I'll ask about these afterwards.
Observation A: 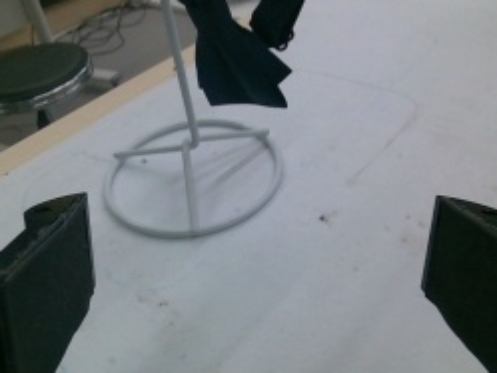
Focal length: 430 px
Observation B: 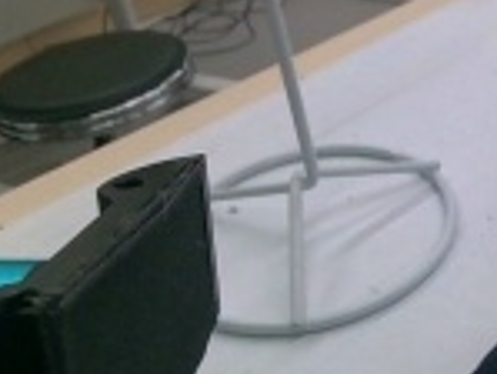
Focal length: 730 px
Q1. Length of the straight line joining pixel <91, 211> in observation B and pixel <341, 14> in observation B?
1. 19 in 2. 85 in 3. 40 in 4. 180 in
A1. 2

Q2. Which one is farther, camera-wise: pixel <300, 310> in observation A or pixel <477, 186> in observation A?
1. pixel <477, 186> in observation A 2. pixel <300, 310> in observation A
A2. 1

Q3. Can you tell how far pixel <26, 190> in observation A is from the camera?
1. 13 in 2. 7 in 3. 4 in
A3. 1

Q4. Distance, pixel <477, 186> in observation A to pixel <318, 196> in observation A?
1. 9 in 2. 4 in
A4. 2

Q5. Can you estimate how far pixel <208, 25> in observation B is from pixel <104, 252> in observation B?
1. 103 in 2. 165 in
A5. 1

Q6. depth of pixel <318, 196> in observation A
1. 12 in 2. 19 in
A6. 1

